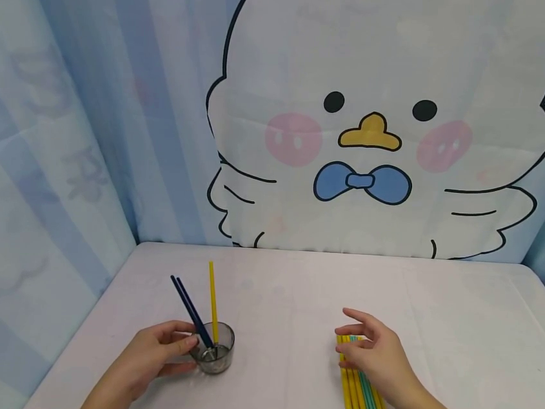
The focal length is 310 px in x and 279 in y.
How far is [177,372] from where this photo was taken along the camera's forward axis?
51.6 cm

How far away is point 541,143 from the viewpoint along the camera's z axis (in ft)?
1.790

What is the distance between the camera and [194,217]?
0.729m

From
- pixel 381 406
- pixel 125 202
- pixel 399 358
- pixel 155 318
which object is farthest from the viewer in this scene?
pixel 125 202

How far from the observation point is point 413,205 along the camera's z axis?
674 millimetres

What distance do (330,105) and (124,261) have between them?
0.587 metres

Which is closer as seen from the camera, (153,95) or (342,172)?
(153,95)

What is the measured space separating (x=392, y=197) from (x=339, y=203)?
0.117 m

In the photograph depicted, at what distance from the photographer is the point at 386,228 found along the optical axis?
0.721 meters

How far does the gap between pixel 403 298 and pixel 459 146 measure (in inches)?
14.68

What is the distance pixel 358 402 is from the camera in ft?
1.609

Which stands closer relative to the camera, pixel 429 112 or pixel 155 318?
pixel 429 112

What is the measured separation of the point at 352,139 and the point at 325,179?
0.348ft

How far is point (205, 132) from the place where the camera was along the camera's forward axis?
0.608 metres

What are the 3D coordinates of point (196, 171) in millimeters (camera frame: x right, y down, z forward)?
(-148, -73, 643)

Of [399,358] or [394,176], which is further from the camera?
[394,176]

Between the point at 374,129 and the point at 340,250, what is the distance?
34.2cm

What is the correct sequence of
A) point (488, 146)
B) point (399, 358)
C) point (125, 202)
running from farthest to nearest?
point (125, 202)
point (488, 146)
point (399, 358)

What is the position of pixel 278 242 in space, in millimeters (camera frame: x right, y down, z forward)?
(16, 104, 782)

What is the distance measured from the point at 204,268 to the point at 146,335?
10.66 inches

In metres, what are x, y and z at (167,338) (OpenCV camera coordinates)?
(-0.172, 0.244, 0.536)

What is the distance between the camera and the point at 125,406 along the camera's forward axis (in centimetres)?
43.1

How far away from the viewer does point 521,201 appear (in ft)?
2.038
